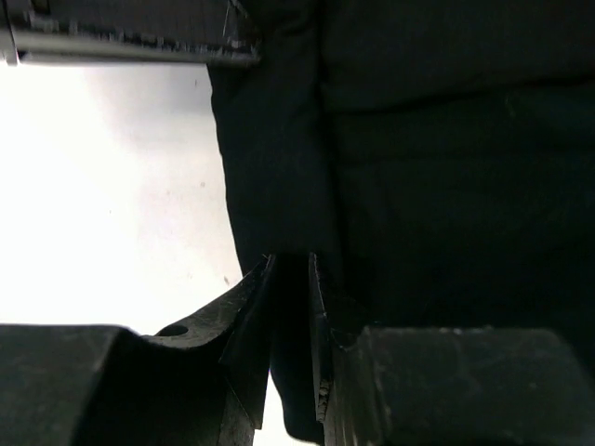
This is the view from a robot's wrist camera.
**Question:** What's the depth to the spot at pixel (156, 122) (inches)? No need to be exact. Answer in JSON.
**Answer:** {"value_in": 7}

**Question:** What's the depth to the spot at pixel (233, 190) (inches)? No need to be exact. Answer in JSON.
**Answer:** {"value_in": 6}

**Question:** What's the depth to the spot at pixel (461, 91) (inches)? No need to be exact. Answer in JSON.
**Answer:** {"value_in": 5}

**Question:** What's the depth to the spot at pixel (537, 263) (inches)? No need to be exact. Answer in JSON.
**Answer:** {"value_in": 5}

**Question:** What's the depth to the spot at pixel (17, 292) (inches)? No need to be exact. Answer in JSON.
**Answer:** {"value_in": 10}

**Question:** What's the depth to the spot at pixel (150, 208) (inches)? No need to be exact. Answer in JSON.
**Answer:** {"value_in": 8}

